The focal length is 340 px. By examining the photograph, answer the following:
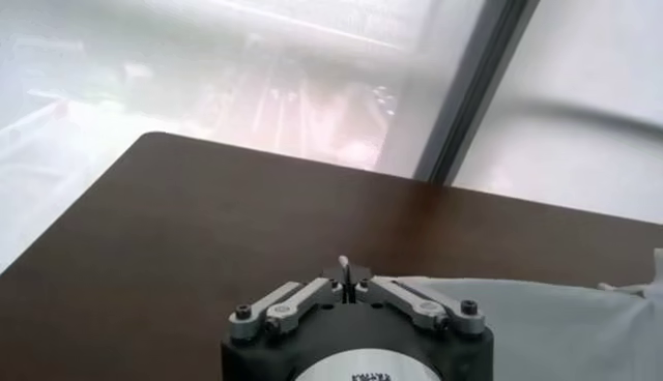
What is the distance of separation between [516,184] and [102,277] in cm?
85.3

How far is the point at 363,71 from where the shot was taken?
65.5cm

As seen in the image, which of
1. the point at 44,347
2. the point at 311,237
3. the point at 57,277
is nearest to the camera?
the point at 44,347

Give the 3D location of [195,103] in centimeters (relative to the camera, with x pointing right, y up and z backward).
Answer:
(-26.6, 17.1, -65.5)

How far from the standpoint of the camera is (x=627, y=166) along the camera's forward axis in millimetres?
829

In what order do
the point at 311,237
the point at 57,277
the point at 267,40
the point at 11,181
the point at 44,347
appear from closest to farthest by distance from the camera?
1. the point at 44,347
2. the point at 57,277
3. the point at 311,237
4. the point at 267,40
5. the point at 11,181

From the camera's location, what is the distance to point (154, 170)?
419 millimetres

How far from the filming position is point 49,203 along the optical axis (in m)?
0.73

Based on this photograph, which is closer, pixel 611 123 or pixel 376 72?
pixel 376 72

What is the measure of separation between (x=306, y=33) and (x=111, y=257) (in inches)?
19.15

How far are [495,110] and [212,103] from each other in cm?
58.9

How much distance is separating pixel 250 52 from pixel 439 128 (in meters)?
0.41

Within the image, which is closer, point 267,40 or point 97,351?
point 97,351

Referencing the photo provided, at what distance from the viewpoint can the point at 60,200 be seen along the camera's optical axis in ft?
2.39

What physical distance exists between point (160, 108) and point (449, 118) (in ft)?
1.91

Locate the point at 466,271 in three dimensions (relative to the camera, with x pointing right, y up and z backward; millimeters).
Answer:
(156, -93, -396)

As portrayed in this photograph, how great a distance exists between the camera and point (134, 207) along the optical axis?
0.35 metres

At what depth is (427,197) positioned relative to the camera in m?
0.52

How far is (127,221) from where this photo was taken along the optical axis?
0.34 metres

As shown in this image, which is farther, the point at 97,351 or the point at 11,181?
the point at 11,181

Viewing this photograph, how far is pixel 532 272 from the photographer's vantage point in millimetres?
424

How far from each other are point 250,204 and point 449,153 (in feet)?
1.68

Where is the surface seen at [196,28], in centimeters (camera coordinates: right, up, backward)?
(-23.8, 28.4, -58.9)
